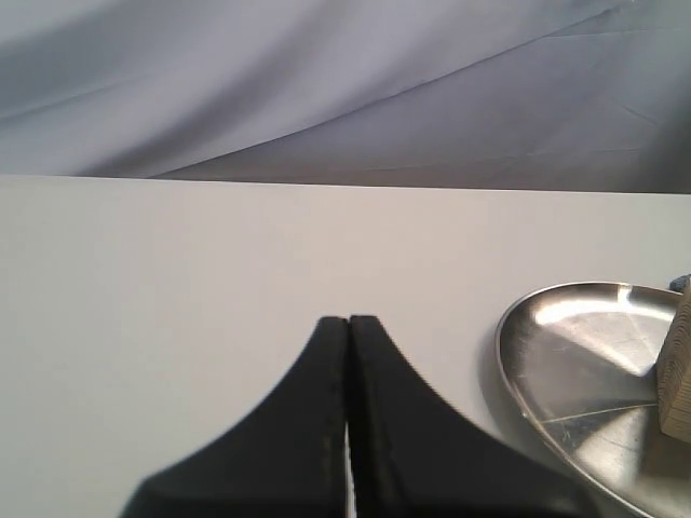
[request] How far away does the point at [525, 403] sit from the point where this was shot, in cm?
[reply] approx. 36.0 centimetres
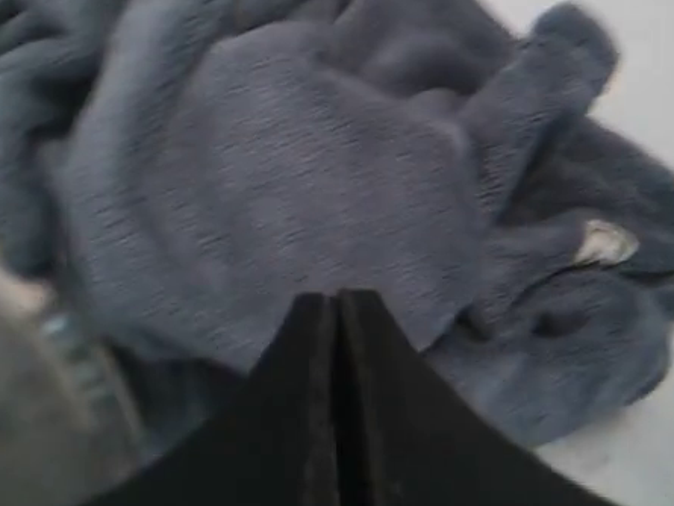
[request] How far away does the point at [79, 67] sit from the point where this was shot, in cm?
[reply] approx. 22.9 centimetres
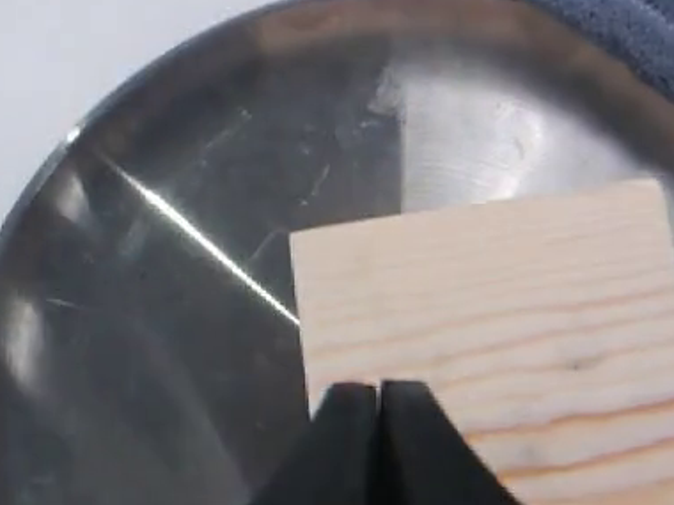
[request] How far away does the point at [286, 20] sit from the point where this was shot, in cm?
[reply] approx. 27.7 centimetres
